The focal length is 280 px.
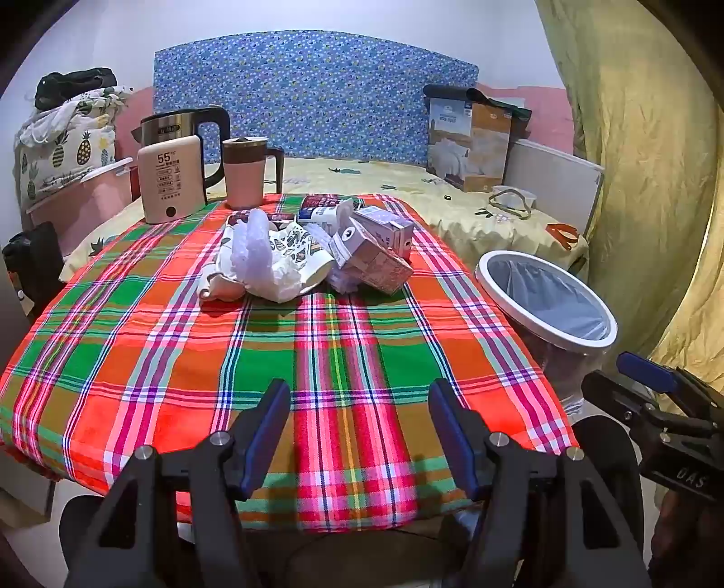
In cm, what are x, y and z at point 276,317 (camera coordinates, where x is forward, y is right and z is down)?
(23.8, -7.2, 0.5)

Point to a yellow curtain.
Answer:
(642, 181)

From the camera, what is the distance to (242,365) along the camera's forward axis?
0.189 meters

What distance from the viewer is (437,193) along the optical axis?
104.8 cm

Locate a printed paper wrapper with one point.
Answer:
[299, 253]

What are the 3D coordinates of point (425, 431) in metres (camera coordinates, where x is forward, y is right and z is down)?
(0.163, 0.042, 0.076)

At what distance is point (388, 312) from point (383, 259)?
1.95 inches

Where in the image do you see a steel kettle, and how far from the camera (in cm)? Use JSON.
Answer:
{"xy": [180, 126], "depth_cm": 35.0}

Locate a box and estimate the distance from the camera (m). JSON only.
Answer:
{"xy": [470, 140], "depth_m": 1.103}

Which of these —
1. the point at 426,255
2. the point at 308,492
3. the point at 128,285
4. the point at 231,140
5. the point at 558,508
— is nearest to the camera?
the point at 558,508

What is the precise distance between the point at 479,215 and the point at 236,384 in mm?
912

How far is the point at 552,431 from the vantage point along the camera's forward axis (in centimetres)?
16.2

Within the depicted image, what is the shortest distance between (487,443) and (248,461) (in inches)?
2.82

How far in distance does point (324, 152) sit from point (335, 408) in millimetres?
1568

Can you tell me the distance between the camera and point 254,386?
0.175 m

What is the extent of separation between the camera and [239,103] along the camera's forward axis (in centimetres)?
108.6

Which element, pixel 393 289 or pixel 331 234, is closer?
pixel 393 289

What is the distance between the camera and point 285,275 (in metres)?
0.231

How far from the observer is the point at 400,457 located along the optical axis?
14.6 centimetres

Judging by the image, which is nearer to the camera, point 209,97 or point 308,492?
point 308,492

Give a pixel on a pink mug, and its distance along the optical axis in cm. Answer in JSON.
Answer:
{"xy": [246, 171], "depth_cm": 43.1}

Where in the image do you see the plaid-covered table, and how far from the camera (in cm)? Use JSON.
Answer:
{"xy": [317, 362], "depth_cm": 20.1}

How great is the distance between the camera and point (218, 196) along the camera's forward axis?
539mm
